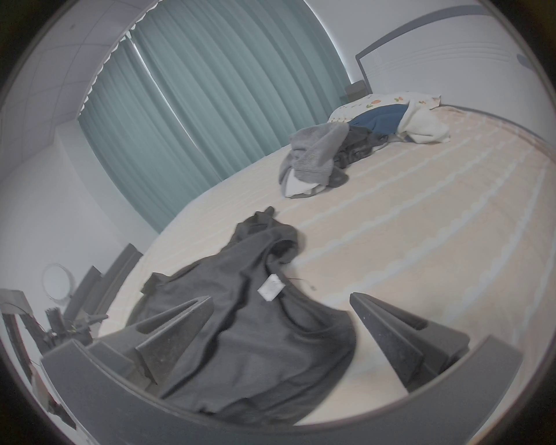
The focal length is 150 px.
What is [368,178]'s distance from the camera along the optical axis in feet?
0.938

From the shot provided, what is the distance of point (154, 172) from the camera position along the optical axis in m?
1.540

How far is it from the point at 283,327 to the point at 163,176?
7.072ft

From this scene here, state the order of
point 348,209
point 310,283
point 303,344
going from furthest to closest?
1. point 348,209
2. point 310,283
3. point 303,344

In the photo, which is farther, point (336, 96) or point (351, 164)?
point (336, 96)

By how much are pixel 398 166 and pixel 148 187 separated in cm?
251.1

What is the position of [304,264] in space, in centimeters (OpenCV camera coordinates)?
(3.9, 6.1, 21.4)

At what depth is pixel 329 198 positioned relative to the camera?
0.302 m

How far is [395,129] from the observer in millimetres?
309

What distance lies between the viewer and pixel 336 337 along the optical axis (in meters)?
0.120

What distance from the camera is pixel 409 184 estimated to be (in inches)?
8.35

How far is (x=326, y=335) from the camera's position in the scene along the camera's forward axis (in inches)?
4.95

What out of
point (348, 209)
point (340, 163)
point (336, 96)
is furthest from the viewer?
point (336, 96)

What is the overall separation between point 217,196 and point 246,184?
0.268 meters

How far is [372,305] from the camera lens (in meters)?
0.068

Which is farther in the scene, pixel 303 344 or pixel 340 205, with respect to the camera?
pixel 340 205

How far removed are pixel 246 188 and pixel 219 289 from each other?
52.0 centimetres

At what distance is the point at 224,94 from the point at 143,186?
1.628 m

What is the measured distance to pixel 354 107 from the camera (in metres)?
0.645

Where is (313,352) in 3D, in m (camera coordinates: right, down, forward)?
(0.035, 0.129, 0.119)

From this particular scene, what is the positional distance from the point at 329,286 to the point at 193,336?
153 millimetres

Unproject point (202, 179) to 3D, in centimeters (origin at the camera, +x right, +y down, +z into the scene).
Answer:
(-88.7, -50.9, 162.8)

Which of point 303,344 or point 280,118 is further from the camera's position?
point 280,118
